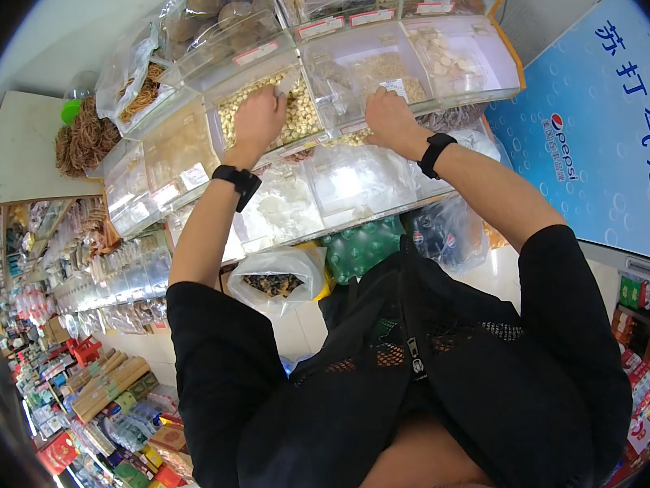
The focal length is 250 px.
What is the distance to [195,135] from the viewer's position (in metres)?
0.522

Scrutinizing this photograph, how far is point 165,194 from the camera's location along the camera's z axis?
0.519 metres

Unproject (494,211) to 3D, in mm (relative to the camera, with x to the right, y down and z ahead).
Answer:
(192, -37, 236)

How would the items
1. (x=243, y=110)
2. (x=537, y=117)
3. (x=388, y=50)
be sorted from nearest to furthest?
1. (x=243, y=110)
2. (x=388, y=50)
3. (x=537, y=117)

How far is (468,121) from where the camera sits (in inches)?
21.95

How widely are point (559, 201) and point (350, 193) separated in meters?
0.732

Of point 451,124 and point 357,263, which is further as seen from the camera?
point 357,263

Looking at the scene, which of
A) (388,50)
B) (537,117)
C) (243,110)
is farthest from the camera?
(537,117)

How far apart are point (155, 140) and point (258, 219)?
0.418 m

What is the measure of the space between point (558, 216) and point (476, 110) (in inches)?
21.15

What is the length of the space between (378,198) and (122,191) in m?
0.793

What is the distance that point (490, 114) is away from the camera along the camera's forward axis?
81.9 cm

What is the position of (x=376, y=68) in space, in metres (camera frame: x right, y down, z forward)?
(0.111, -0.392, 0.450)

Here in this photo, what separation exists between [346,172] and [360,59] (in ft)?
1.160

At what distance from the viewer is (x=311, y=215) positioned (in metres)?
0.783

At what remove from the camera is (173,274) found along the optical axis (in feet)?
0.939

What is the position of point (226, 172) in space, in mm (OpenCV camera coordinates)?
(-144, -104, 334)

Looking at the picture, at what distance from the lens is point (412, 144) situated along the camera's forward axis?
317 millimetres

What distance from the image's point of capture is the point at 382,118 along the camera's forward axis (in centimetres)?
35.3

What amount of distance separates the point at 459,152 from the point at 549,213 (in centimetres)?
13.3

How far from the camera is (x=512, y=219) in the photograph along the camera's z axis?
0.709 feet

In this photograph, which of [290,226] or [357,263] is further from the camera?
[357,263]

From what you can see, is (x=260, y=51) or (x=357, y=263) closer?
(x=260, y=51)
